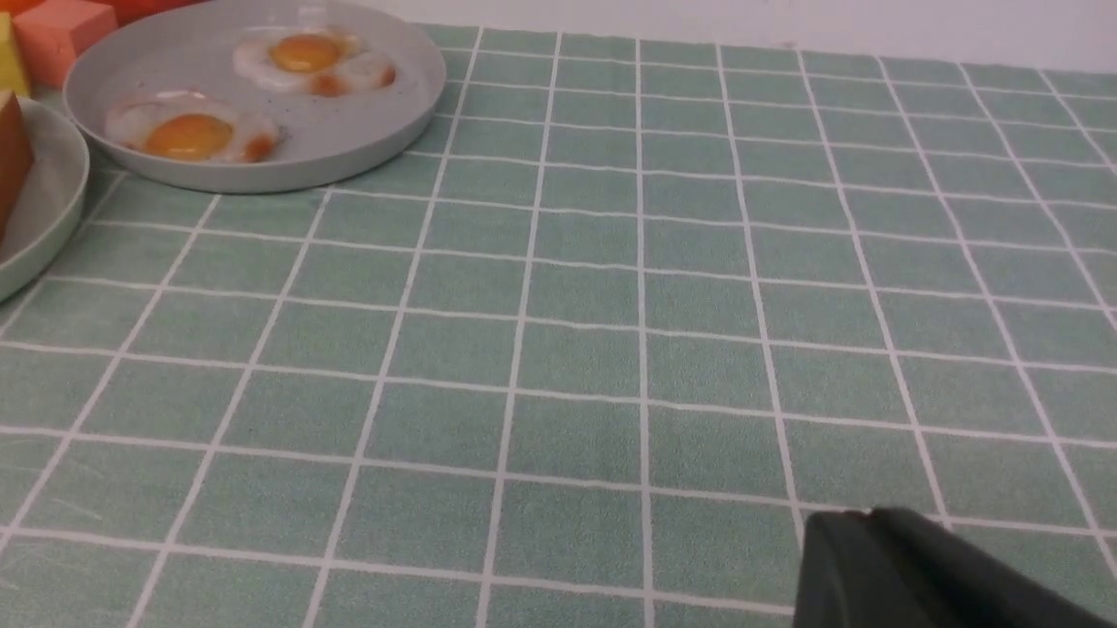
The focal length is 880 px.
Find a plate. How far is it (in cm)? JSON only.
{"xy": [166, 54], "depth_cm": 48.2}
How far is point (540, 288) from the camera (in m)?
0.361
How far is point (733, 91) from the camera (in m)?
0.492
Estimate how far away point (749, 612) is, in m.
0.257
